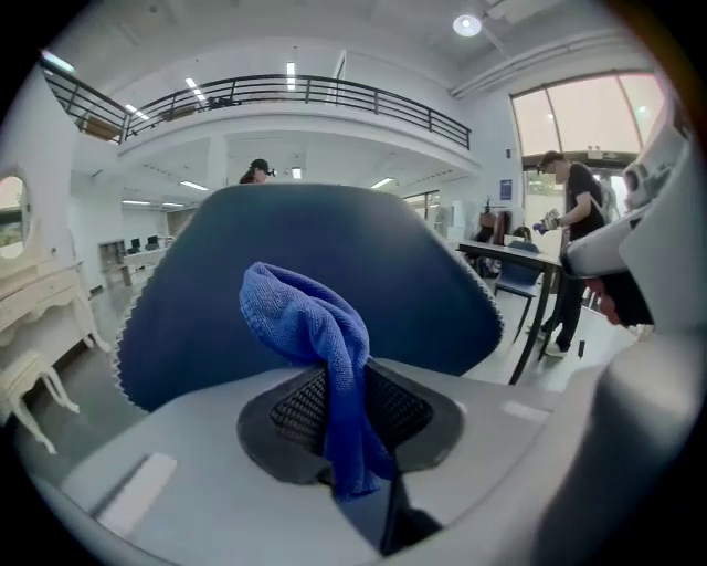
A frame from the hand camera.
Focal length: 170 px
From the camera's viewpoint, the closer of pixel (481, 185) and pixel (375, 137) is pixel (375, 137).
Comparing pixel (230, 156) and pixel (391, 221), the smaller distance from the camera belongs to pixel (391, 221).
In this image, the depth of pixel (461, 154) is roughly 2.75 metres.
Pixel (417, 140) lies at roughly 2.49 metres from the camera.
The camera is separated from pixel (380, 221) by 0.19 metres.
From pixel (391, 221) to pixel (375, 137) it is 3.20 metres.
Taking depth into account, pixel (380, 221) and pixel (481, 185) are 4.91 metres apart.
